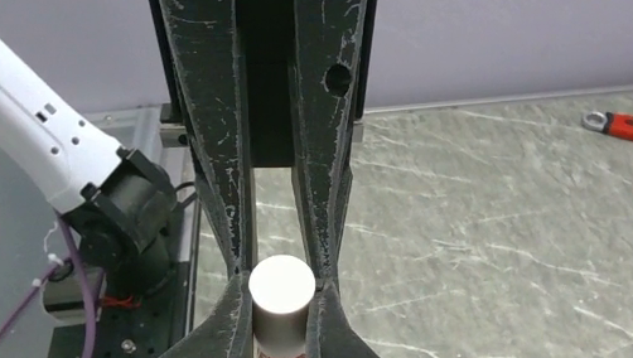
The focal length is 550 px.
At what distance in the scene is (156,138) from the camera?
28.54 inches

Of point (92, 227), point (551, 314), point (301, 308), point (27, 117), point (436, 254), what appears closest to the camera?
point (301, 308)

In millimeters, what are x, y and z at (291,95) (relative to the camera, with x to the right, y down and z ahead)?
(-8, -25, 171)

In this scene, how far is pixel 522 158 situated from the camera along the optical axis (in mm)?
668

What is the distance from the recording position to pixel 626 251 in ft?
1.839

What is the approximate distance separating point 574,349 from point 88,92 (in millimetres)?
667

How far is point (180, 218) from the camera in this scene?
1.991 feet

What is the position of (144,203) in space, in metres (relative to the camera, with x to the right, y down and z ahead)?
(-0.144, 0.021, 0.455)

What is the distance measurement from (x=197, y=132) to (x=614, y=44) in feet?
2.540

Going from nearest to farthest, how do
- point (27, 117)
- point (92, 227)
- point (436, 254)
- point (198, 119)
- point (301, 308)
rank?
point (301, 308), point (198, 119), point (27, 117), point (92, 227), point (436, 254)

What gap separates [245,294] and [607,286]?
20.12 inches

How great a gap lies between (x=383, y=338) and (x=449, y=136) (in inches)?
11.96

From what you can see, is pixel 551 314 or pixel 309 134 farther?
pixel 551 314

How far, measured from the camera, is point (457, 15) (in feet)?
2.352

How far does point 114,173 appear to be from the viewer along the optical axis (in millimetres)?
450

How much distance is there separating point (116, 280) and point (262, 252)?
0.500 feet

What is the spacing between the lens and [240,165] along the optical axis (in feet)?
0.528

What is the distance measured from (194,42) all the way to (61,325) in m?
0.460

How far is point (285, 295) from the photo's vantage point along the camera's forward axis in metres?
0.124

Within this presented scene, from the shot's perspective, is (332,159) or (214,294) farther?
(214,294)

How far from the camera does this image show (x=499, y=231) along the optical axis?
58.6 cm

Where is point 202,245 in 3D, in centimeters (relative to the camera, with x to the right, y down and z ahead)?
(-12.5, 7.3, 59.3)

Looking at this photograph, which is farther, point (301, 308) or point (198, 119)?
point (198, 119)
